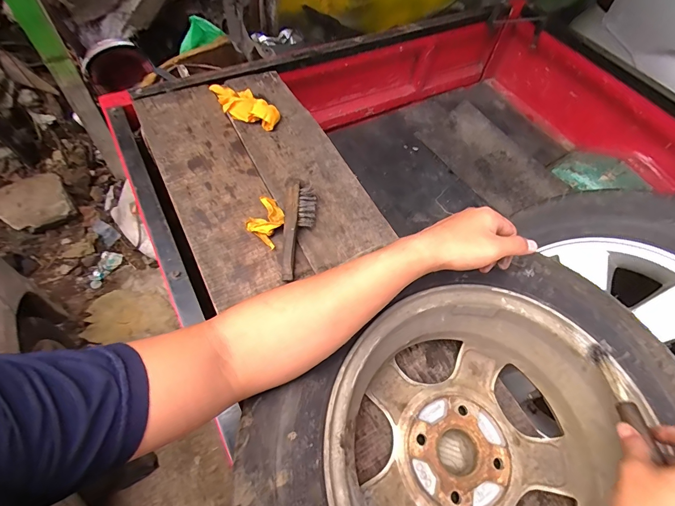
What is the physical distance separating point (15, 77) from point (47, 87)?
0.298 feet

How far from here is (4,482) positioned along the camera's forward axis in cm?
18.8

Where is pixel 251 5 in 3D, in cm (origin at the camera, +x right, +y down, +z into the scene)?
(-37.2, -106.3, 150.7)

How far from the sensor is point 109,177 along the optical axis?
4.890 ft

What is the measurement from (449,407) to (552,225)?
15.79 inches

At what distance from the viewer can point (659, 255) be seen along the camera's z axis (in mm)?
550

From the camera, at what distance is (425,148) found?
1222 mm

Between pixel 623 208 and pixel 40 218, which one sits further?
pixel 40 218

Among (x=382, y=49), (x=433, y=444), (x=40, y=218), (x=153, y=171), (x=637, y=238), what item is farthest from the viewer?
(x=40, y=218)

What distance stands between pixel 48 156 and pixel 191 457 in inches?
53.52

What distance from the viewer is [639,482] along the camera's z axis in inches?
10.92

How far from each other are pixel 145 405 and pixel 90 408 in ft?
0.116

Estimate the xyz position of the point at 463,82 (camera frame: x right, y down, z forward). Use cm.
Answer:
(50.6, -68.5, 141.2)

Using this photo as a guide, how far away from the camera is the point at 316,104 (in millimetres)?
1195

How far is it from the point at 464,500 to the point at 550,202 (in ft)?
1.733

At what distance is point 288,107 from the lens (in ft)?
2.589

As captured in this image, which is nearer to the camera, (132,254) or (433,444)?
(433,444)

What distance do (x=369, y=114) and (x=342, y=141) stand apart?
18.3cm

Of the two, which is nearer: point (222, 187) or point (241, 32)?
point (222, 187)

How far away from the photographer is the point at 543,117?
4.390ft

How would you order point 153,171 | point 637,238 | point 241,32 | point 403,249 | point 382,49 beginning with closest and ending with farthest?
1. point 403,249
2. point 637,238
3. point 153,171
4. point 382,49
5. point 241,32

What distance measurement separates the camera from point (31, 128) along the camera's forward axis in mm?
1397

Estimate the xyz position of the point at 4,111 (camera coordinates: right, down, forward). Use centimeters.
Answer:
(-124.6, -53.1, 131.2)
